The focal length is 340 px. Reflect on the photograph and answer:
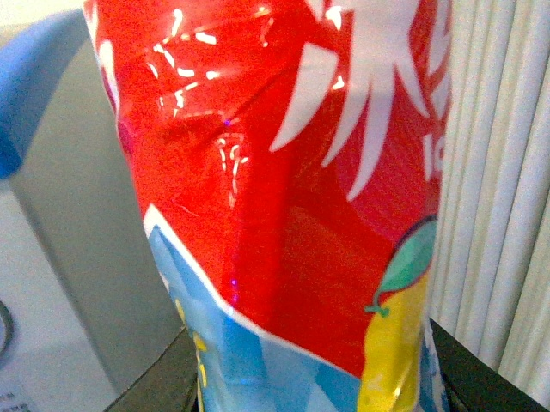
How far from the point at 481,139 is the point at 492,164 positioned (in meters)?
0.035

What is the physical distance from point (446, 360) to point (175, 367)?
0.056 metres

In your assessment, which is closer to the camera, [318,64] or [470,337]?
[318,64]

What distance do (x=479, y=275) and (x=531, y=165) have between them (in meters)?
0.169

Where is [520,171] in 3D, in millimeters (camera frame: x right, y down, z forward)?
(281, -45, 388)

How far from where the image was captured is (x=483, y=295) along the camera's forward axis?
0.468m

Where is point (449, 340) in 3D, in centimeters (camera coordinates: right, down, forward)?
(3.9, 2.9, 7.6)

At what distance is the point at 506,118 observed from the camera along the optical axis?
0.386m

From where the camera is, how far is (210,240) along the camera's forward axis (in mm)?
62

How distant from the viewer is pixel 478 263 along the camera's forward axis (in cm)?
46.9

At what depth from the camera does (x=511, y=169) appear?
395 millimetres

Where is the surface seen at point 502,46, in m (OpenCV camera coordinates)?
(0.251, -0.181, 0.375)

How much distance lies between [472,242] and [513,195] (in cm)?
9.6

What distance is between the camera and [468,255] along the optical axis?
486 millimetres

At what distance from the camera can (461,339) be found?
0.520 meters

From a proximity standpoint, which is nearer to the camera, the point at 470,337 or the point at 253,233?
the point at 253,233

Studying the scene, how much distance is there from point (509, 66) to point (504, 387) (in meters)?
0.419

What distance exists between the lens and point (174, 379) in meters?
0.065

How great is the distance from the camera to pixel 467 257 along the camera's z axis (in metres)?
0.489

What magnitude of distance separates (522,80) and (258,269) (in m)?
0.427
